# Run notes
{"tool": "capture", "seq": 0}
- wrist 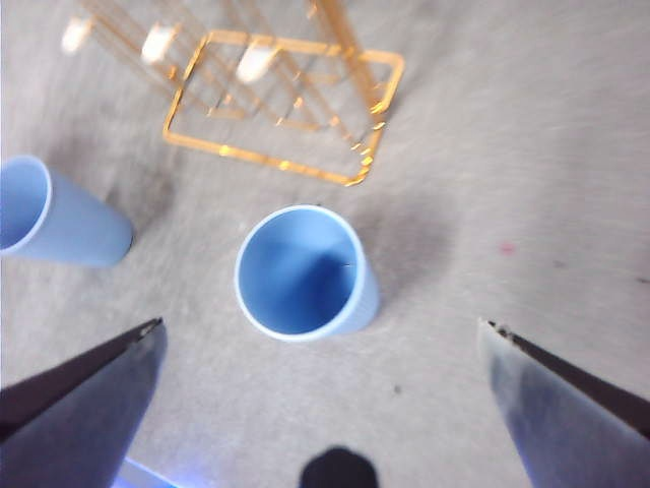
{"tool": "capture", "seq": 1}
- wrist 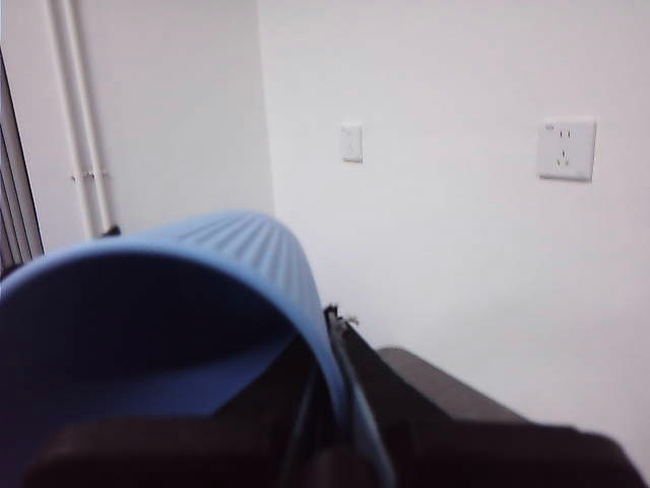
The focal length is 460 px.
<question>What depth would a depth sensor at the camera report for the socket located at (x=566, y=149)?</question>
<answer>68.0 centimetres</answer>
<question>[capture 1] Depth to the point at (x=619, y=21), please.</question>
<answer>59.6 centimetres</answer>
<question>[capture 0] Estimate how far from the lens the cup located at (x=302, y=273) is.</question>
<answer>34.8 centimetres</answer>
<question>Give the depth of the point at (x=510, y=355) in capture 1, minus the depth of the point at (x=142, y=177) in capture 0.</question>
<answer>39.9 centimetres</answer>
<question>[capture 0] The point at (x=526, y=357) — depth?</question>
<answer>9.1 centimetres</answer>
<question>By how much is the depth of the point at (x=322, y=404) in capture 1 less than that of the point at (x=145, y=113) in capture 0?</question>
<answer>38.8 centimetres</answer>
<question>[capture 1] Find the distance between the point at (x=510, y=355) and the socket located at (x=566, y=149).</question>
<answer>39.6 centimetres</answer>
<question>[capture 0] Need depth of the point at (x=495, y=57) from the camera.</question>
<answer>38.8 centimetres</answer>
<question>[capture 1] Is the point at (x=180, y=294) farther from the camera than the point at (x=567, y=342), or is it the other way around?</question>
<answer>the point at (x=567, y=342)</answer>
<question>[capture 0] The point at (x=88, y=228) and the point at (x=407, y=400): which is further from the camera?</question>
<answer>the point at (x=88, y=228)</answer>
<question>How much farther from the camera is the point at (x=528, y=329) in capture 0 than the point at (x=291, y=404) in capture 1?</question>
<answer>23.9 centimetres</answer>
